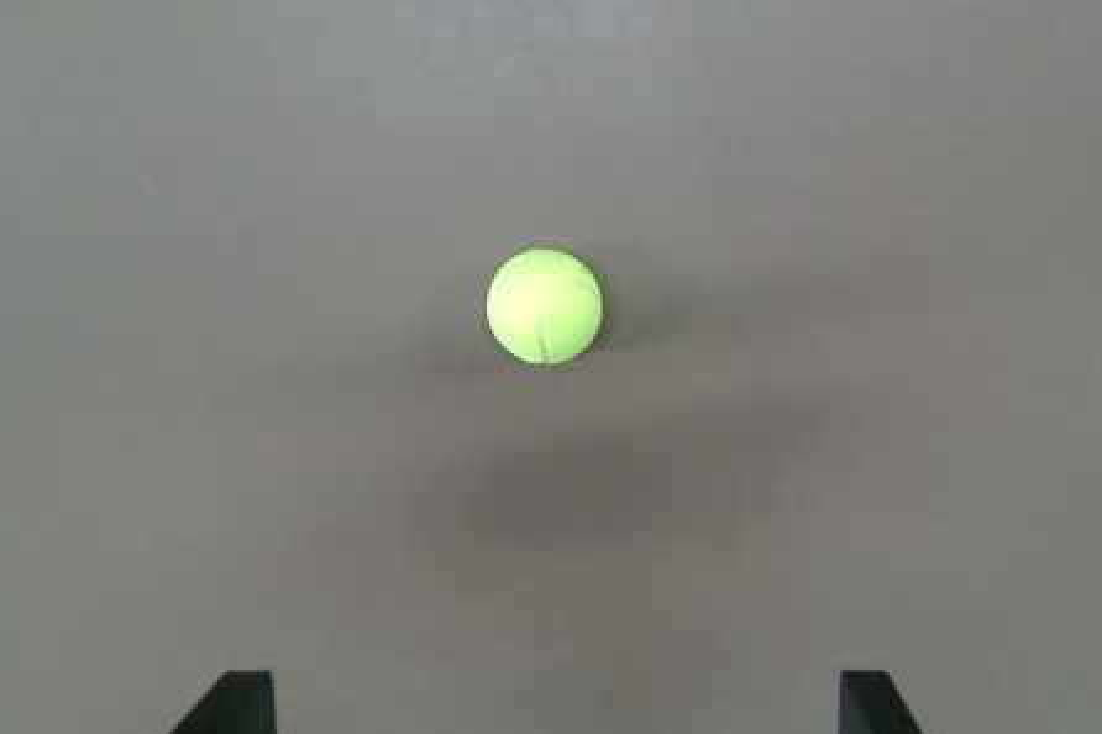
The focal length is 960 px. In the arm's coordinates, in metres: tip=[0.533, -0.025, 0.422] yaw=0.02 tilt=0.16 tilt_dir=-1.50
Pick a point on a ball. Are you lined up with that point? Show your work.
Ball: pixel (544, 307)
Spot straight below the gripper: (596, 251)
Offset right in the image ≈ -0.027 m
Offset up in the image ≈ -0.021 m
Image right, in the arm's axes = (cos(yaw), sin(yaw)) = (cos(0.02), sin(0.02)) = (1.000, 0.020)
Image up, in the arm's axes = (-sin(yaw), cos(yaw)) = (-0.020, 1.000)
Move = offset right × image right + offset up × image up = -0.027 × (1.000, 0.020) + (-0.021) × (-0.020, 1.000) = (-0.027, -0.022) m
Goal = tip + move = (0.533, -0.025) + (-0.027, -0.022) = (0.506, -0.047) m
Length of the move = √((-0.027)² + (-0.022)²) = 0.035 m
Lined up (within 0.02 m)? 0.035 ≥ 0.02, so no
